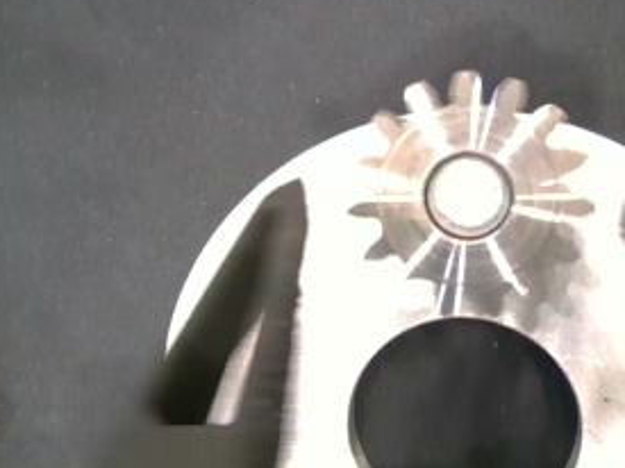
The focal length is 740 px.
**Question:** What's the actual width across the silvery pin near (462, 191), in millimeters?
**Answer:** Probably around 14 millimeters.

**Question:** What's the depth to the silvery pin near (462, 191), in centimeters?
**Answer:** The depth is 11.8 centimeters.

